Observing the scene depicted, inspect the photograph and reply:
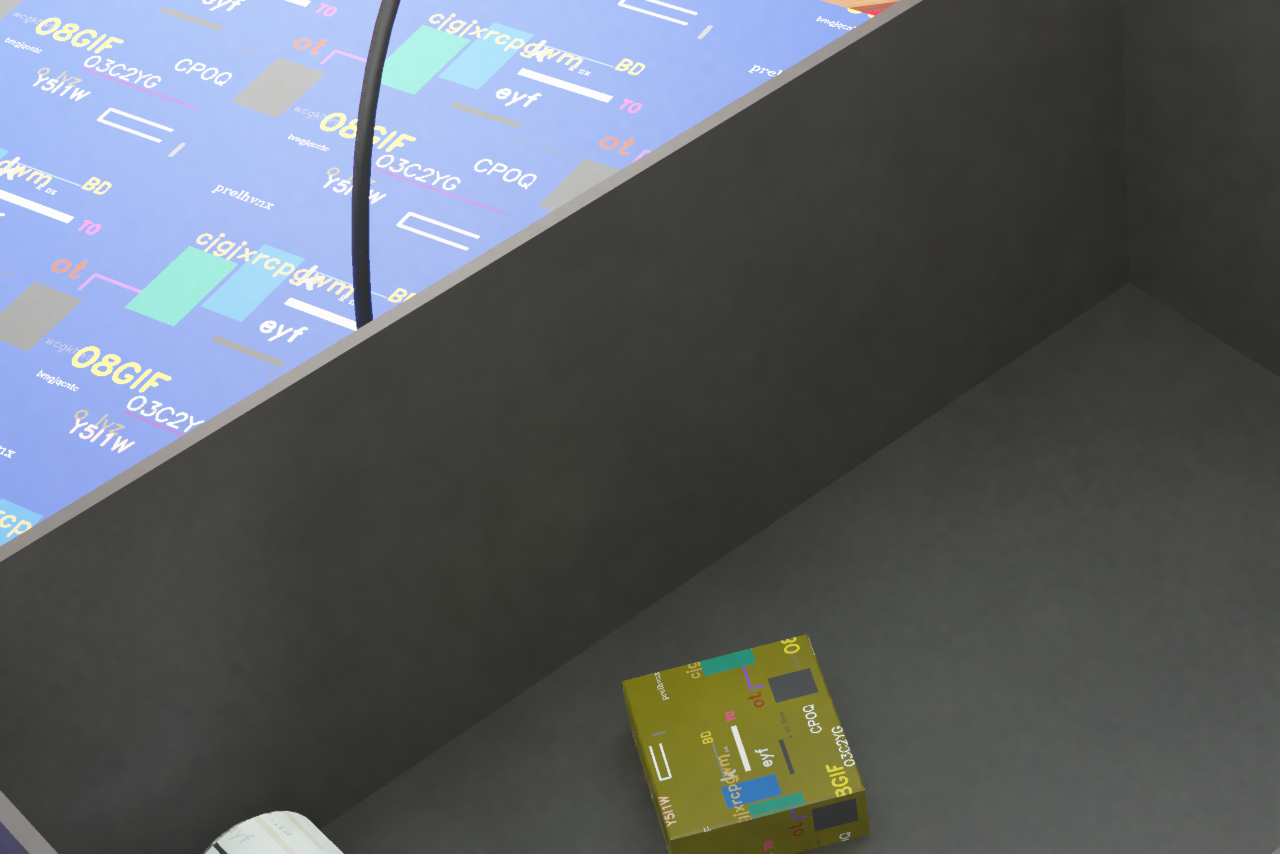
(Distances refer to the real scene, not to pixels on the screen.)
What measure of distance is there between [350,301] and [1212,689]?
0.465 metres

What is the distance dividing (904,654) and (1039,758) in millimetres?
78

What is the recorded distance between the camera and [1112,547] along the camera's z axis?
1.360 meters

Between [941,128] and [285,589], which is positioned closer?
[285,589]

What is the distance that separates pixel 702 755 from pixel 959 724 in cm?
10.8

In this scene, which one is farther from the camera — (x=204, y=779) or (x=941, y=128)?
(x=941, y=128)

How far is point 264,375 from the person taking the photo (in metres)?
1.508

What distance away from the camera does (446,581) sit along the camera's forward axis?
1277 millimetres

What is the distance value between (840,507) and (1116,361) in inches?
5.75

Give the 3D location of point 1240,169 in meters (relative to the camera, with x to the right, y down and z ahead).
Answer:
(0.250, -0.107, 1.364)

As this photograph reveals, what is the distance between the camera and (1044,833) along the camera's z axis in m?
1.256

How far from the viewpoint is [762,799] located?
124.9 cm

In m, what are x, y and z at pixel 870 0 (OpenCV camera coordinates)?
(0.160, -0.296, 2.270)

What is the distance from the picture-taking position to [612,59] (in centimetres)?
164.9

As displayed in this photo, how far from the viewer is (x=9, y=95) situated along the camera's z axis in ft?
5.547

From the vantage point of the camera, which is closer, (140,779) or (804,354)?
(140,779)

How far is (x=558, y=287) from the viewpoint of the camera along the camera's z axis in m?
1.234
